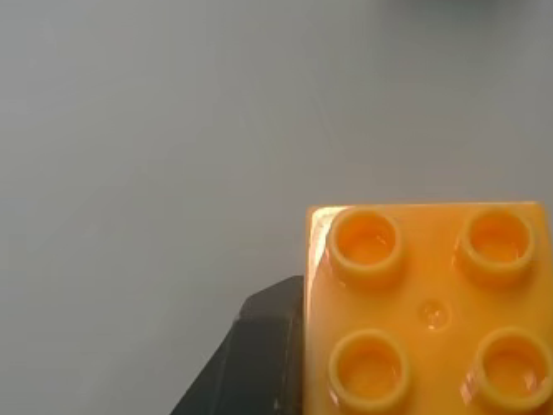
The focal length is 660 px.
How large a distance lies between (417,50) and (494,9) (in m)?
0.021

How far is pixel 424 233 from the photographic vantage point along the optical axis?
0.269 ft

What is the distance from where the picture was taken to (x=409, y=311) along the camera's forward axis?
0.256 ft

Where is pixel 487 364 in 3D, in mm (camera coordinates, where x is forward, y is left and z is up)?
(72, -24, -18)

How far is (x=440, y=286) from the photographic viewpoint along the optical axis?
79 millimetres

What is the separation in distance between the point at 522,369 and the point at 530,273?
12mm

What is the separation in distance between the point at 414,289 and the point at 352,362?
1.2 cm

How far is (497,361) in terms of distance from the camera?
0.072m

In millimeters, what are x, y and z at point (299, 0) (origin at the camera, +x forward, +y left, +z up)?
(149, -6, 46)

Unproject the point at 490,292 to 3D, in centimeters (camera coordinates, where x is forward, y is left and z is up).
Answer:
(7.7, -2.6, -1.0)

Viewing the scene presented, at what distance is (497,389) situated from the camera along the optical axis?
0.235 ft

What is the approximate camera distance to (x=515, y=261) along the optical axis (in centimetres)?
7.5

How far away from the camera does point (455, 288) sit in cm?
7.8

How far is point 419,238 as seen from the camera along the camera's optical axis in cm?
8.2

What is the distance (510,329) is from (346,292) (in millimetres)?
20

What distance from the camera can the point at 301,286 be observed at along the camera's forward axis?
3.53 inches
